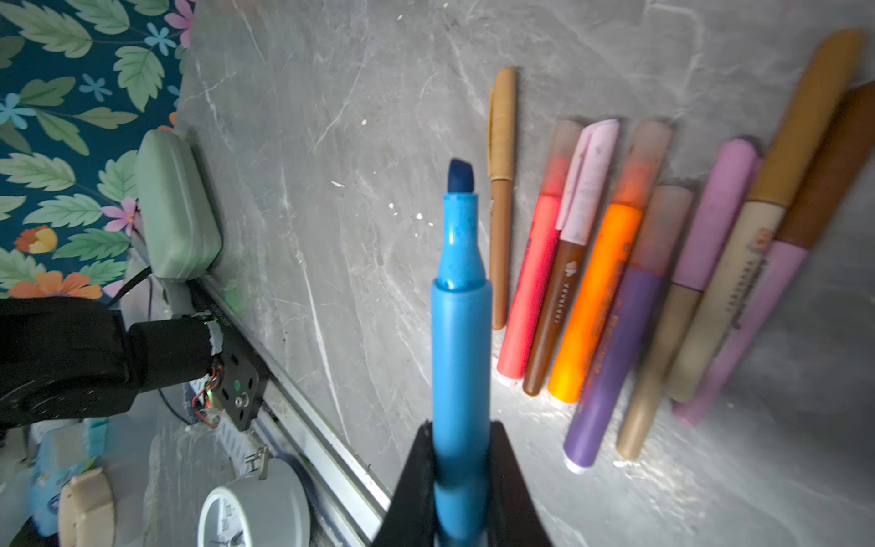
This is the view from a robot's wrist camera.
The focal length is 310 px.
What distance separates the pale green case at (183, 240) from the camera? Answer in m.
0.323m.
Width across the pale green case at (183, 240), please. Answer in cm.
7.6cm.
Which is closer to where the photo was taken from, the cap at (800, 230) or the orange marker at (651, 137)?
The cap.
